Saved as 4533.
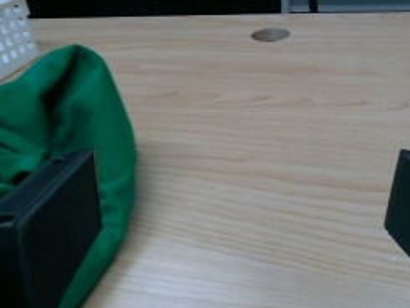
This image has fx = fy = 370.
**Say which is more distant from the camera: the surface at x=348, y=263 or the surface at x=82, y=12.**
the surface at x=82, y=12

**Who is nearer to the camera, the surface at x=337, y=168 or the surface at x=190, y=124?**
the surface at x=337, y=168

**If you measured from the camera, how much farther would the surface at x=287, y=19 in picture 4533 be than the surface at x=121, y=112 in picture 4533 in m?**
approximately 0.283 metres

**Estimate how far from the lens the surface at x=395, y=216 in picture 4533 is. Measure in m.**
approximately 0.095 metres

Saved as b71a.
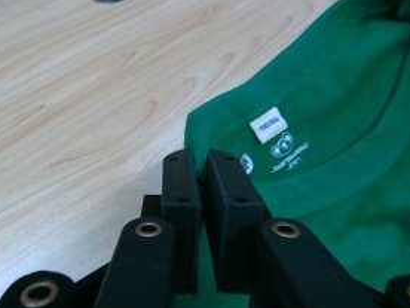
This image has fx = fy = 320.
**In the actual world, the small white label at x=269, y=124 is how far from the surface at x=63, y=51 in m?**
approximately 0.236 metres

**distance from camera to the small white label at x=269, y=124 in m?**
approximately 0.151 metres

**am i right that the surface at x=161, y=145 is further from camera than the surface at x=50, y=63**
no

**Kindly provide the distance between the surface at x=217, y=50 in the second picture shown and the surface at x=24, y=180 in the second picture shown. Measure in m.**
approximately 0.204 metres

